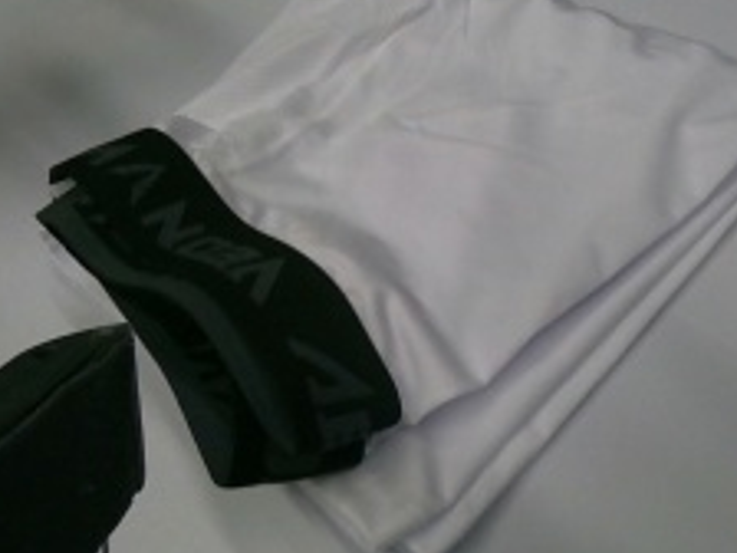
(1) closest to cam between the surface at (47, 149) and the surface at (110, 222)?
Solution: The surface at (110, 222) is the nearer one.
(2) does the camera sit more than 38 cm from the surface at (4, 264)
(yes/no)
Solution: no
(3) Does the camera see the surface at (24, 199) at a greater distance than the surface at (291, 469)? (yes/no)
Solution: yes
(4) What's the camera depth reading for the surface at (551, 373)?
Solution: 19.7 cm.
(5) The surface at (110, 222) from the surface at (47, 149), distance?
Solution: My estimate is 13.9 cm.
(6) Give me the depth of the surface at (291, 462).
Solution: Somewhere near 17.9 cm.
